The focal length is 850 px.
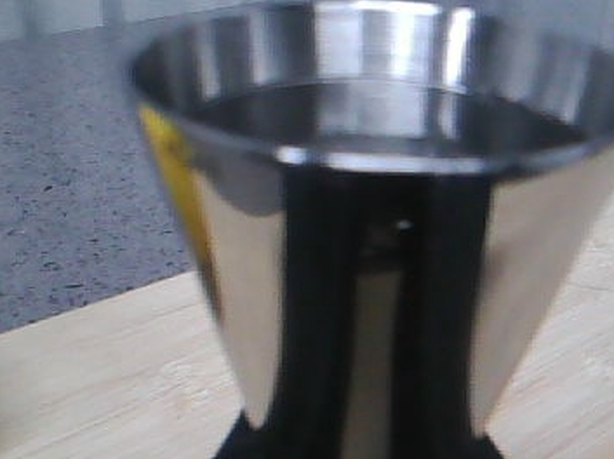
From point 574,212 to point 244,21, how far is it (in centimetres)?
4.5

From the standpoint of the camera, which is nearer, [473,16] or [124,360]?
[473,16]

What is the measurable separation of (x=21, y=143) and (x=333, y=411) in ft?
1.17

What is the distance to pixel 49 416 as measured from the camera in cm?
20.9

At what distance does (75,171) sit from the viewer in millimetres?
372

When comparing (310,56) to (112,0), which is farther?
(112,0)

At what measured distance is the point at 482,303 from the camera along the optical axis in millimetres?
62

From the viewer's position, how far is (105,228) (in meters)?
0.33

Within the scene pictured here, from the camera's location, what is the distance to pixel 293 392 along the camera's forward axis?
0.07 metres

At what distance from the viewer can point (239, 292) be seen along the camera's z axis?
6.6cm

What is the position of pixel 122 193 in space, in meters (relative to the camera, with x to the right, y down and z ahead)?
(-0.074, -0.015, 0.353)

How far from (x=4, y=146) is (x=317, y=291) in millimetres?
362

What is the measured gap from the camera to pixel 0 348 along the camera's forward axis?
231 millimetres

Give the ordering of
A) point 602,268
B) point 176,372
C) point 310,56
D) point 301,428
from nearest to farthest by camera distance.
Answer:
point 301,428 < point 310,56 < point 176,372 < point 602,268

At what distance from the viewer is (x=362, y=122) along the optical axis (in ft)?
0.31

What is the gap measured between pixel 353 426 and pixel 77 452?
0.465 ft

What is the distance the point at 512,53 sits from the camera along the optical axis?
0.300 ft

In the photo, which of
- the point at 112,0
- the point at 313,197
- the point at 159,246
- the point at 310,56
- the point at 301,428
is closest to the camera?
the point at 313,197

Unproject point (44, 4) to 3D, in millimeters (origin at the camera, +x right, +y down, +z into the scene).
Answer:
(-166, -143, 558)

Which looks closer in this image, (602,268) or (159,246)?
(602,268)

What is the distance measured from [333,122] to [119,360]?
151mm

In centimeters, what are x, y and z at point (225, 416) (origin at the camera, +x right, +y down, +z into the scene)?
(-2.0, 4.5, 20.9)

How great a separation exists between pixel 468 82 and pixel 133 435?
139mm
